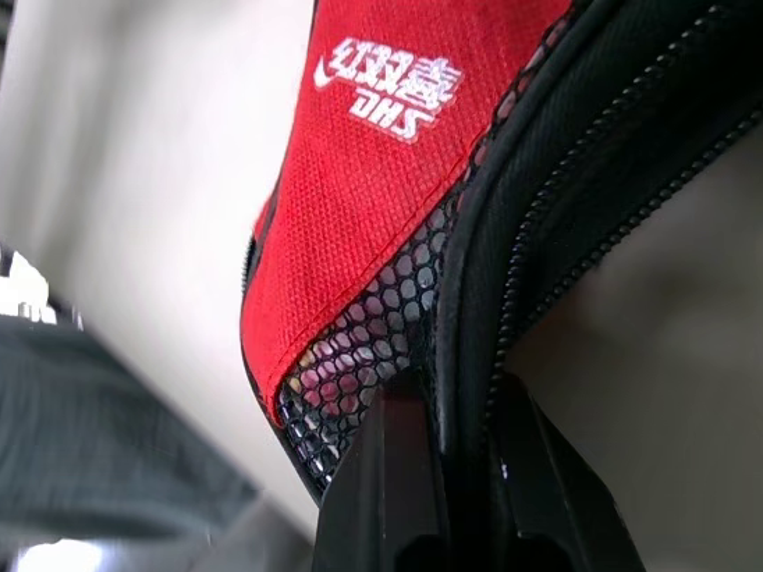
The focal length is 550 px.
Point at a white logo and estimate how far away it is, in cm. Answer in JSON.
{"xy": [404, 89], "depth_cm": 10.4}
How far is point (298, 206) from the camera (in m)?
0.12
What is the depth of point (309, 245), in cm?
11.0
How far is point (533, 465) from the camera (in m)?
0.07
